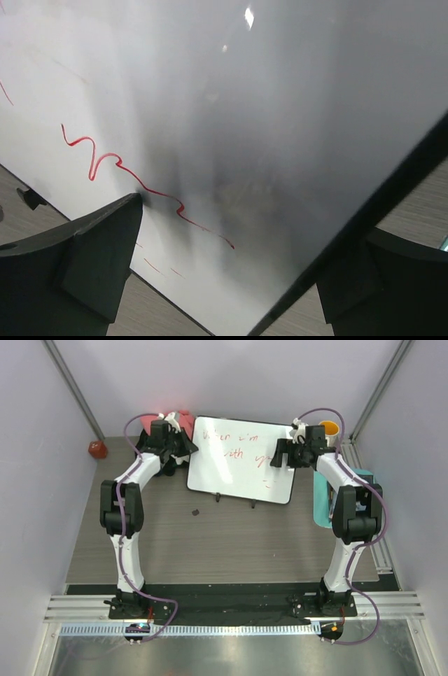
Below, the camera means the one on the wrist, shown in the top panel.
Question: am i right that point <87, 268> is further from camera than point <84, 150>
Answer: no

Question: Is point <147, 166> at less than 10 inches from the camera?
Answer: yes

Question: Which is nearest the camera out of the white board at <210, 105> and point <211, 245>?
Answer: the white board at <210, 105>

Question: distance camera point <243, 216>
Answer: ~4.3 inches

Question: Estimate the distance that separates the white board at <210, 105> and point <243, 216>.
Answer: ~1.9 inches

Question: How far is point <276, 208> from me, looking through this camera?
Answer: ~3.7 inches

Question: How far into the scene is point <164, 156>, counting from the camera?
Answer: ~4.4 inches

